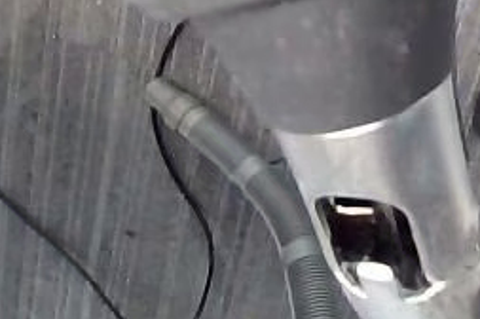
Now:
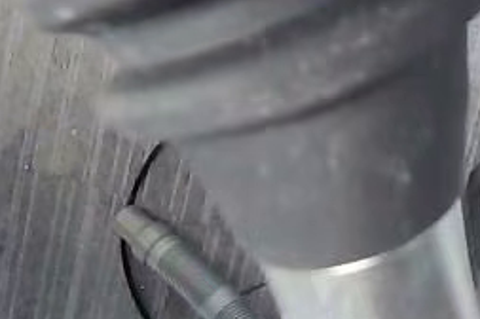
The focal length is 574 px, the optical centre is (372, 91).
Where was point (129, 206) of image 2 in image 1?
[158, 77]
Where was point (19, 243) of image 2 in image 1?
[52, 111]
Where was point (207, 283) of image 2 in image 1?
[237, 152]
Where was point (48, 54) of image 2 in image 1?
out of view
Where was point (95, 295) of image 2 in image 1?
[129, 160]
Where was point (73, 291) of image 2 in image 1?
[107, 156]
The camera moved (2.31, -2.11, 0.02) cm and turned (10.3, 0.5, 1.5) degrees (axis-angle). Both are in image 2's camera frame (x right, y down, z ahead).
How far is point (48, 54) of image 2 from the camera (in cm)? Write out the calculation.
Same point in image 1: out of view, so can't triangulate
Estimated depth: about 64.2 cm
